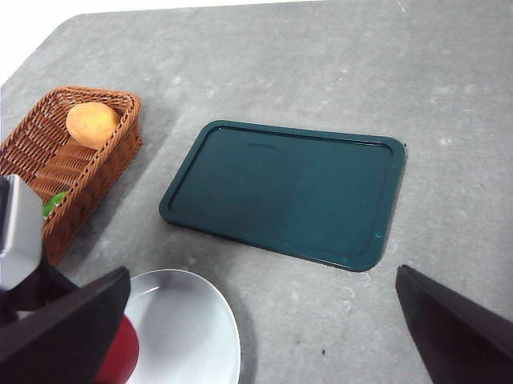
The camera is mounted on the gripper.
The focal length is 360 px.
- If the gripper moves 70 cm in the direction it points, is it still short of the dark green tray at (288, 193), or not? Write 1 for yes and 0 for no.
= 0
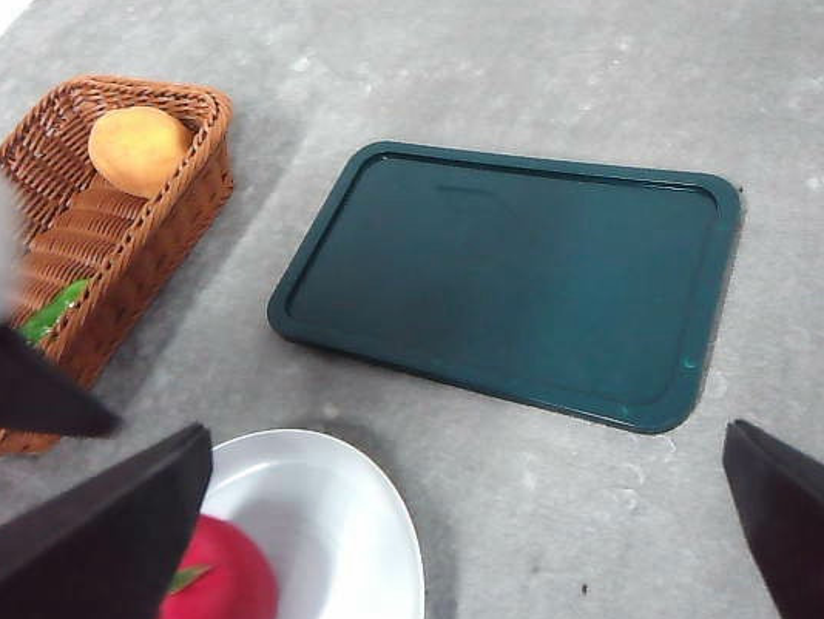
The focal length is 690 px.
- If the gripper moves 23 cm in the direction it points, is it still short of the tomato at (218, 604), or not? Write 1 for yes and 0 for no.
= 0
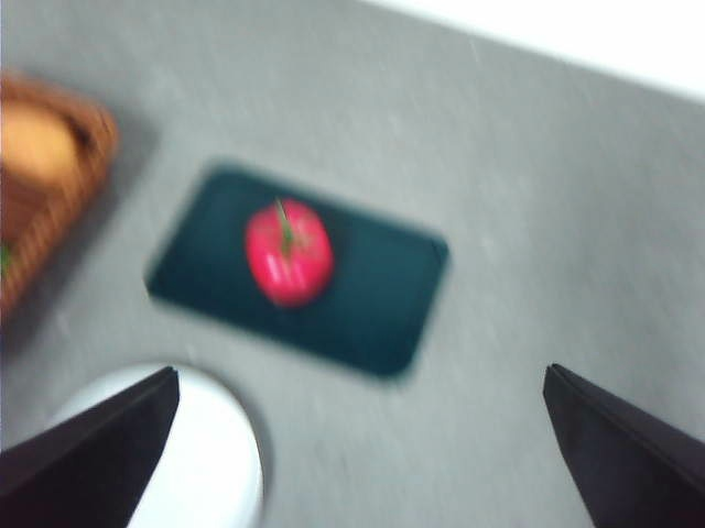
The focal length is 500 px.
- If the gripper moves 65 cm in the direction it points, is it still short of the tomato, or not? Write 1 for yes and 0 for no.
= 0
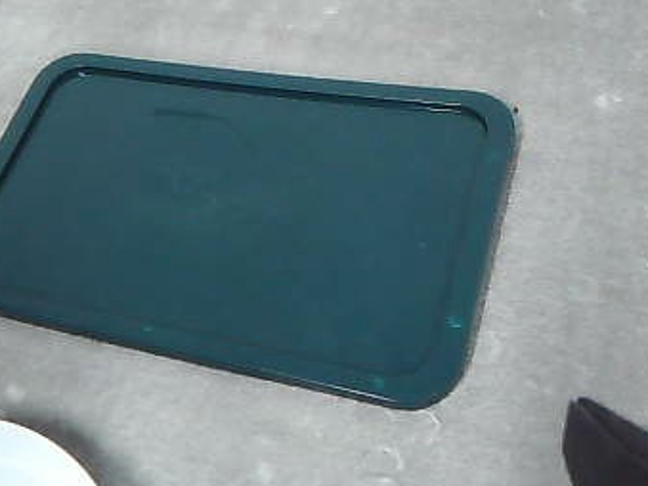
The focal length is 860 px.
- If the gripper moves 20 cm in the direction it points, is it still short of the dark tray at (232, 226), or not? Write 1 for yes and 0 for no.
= 1
